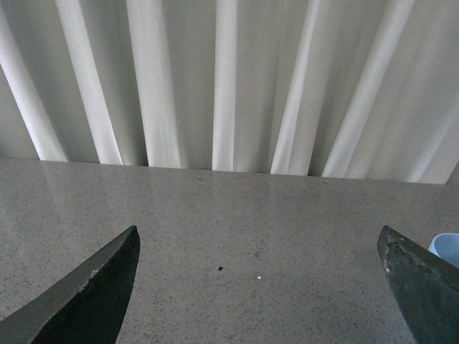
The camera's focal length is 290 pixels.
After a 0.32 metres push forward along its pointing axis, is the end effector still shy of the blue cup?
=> No
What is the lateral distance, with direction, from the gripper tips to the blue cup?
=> Roughly 0.265 metres to the right for the blue cup.
